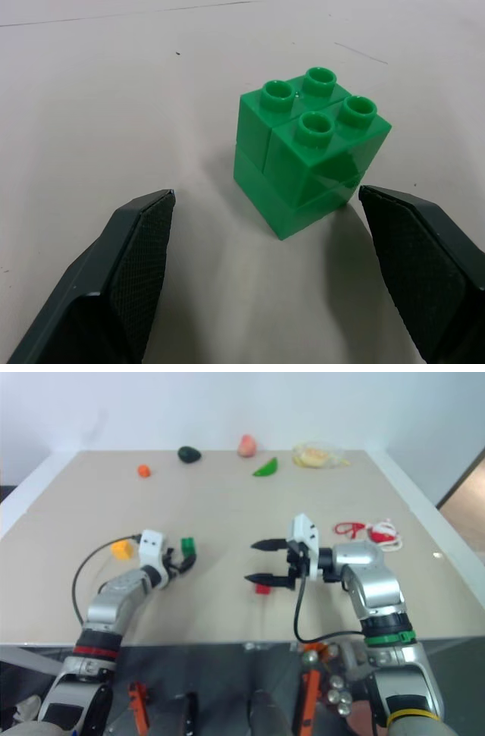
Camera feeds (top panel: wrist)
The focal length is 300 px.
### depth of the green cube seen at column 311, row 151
2.9 inches

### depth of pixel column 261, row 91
3.2 inches

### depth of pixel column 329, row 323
3.3 inches

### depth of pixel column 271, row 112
3.2 inches

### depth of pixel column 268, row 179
3.5 inches

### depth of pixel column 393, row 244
3.1 inches

